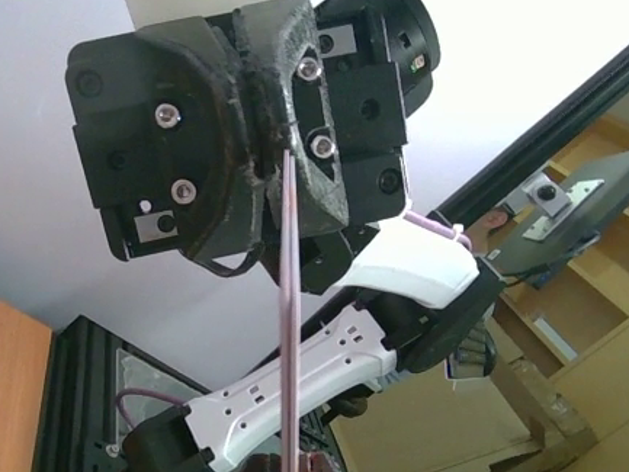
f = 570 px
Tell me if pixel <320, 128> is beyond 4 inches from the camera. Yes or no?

Yes

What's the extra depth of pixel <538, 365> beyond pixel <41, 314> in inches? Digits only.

119.4

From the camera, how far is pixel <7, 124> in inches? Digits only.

24.3

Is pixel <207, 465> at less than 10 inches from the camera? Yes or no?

No

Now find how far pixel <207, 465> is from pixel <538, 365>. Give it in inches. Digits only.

146.4

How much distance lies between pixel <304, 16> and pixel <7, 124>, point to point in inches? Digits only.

22.7

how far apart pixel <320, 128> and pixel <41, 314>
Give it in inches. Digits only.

27.6

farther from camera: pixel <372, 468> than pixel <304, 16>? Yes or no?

Yes

